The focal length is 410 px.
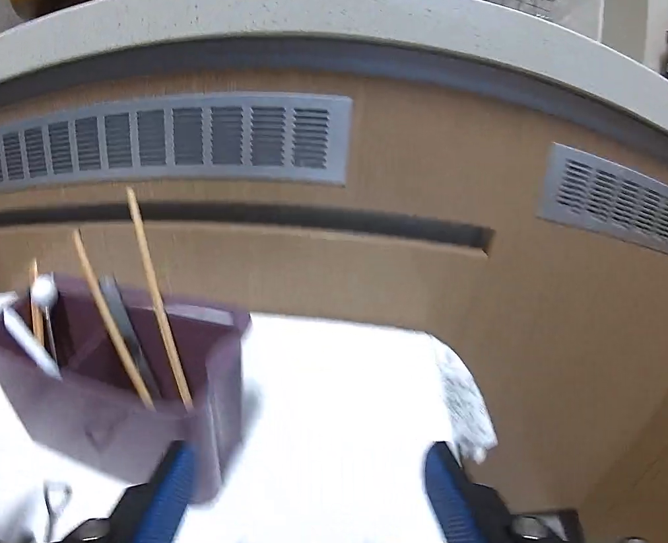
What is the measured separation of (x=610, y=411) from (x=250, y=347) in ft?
1.763

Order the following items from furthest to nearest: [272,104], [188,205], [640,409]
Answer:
[640,409], [188,205], [272,104]

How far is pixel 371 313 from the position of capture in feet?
1.408

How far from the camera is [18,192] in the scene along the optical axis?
364 mm

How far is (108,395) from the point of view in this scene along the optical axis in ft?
0.574

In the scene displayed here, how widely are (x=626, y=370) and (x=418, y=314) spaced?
336 millimetres

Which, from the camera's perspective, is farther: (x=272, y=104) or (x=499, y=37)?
(x=272, y=104)

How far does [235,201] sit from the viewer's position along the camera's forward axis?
378mm

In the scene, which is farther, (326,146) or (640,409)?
(640,409)

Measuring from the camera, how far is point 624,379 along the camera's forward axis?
0.463m

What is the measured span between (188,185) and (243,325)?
197 mm

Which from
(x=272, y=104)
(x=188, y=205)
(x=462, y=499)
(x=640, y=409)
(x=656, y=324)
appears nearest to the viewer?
(x=462, y=499)

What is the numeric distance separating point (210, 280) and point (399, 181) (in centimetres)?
21.6

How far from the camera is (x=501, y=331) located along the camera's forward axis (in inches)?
17.07

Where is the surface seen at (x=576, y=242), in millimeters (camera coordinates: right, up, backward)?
(259, 40, -381)

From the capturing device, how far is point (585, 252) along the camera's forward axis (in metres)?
0.385

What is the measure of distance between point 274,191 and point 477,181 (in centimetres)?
18.8

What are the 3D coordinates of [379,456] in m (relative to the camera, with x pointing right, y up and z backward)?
(0.036, -0.135, -0.278)

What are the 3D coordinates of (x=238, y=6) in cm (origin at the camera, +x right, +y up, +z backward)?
(-7.1, 21.8, -27.3)

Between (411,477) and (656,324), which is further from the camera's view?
(656,324)

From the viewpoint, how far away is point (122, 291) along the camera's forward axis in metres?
0.248

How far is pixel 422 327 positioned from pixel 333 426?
17.6 cm

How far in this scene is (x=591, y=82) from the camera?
28.3 centimetres
